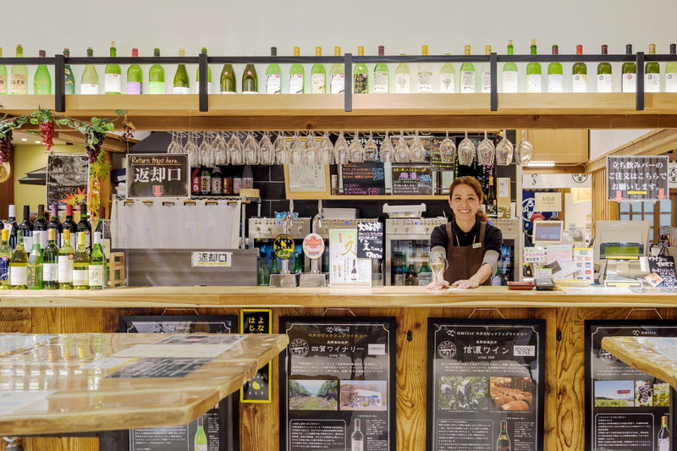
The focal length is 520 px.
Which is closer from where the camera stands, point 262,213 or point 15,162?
point 262,213

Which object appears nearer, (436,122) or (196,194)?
(436,122)

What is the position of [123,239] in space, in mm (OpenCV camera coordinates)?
(-1920, 128, 4648)

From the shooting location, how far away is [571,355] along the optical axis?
9.16 feet

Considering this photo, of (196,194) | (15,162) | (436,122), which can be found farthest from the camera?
(15,162)

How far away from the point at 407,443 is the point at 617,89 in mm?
2916

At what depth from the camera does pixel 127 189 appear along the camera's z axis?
3350mm

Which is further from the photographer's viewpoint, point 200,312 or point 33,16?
point 33,16

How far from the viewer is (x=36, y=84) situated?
12.5ft

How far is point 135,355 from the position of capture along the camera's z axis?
172cm

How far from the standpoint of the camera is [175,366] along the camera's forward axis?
154 cm

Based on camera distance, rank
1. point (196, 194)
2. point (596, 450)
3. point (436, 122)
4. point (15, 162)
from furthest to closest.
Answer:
point (15, 162) > point (196, 194) > point (436, 122) > point (596, 450)

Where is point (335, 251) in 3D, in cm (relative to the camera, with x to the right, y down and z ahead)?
(-2, 15, 303)

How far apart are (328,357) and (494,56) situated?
1.94 metres

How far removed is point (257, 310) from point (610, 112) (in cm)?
237

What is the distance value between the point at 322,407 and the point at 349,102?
5.62 feet

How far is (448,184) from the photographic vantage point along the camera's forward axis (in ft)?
18.5

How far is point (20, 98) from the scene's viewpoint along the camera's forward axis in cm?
309

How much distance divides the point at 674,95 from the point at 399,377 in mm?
2221

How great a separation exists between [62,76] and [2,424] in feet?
8.31

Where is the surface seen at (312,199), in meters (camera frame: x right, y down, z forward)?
(-0.29, -0.29, 5.82)

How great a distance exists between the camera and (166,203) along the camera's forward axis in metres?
4.60

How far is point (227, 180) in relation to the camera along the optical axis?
19.3ft
